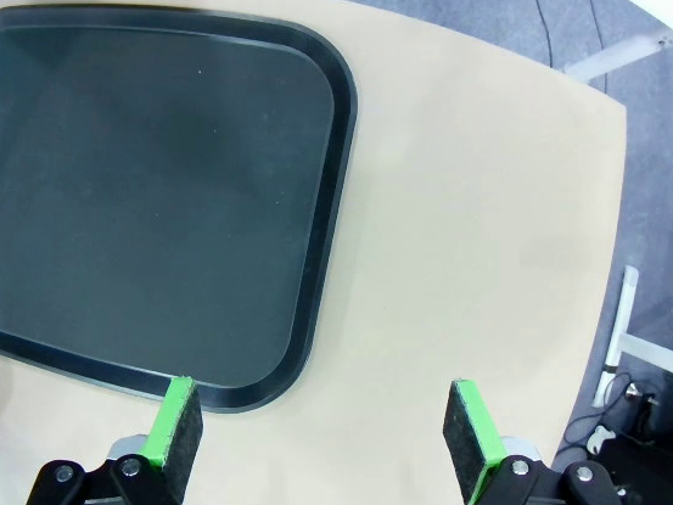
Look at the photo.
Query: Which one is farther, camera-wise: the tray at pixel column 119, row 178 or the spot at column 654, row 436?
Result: The spot at column 654, row 436.
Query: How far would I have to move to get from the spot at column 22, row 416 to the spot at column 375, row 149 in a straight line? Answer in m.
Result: 0.354 metres.
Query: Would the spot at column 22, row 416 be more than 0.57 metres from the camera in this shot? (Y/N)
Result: N.
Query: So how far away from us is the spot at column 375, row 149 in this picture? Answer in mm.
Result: 301 millimetres.
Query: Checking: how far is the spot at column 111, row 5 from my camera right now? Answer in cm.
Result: 25.6 centimetres.
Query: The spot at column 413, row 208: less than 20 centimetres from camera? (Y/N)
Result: N.
